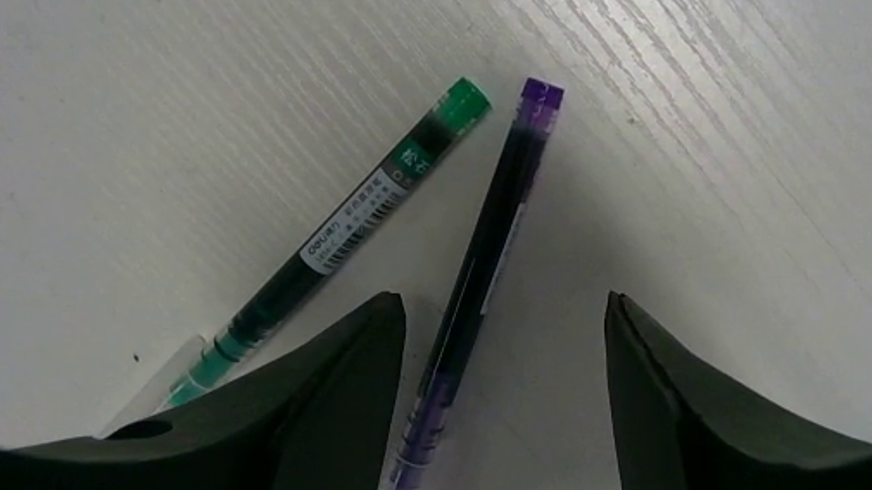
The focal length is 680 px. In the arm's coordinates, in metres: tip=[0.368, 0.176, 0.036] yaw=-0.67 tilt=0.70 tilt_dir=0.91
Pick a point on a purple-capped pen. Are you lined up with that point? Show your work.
Purple-capped pen: at (541, 99)
Spot straight below the gripper: (508, 283)
Gap right in the image ≈ 0.007 m
Gap up in the image ≈ 0.045 m
Image right, in the arm's axes = (cos(yaw), sin(yaw)) = (cos(-0.67), sin(-0.67)) = (0.784, -0.621)
Image up, in the arm's axes = (-sin(yaw), cos(yaw)) = (0.621, 0.784)
Move = gap right × image right + gap up × image up = 0.007 × (0.784, -0.621) + 0.045 × (0.621, 0.784) = (0.033, 0.031) m
Target = tip + move = (0.368, 0.176) + (0.033, 0.031) = (0.401, 0.207) m
Length of the move = √(0.033² + 0.031²) = 0.045 m
Lined up (within 0.02 m)? 0.045 ≥ 0.02, so no
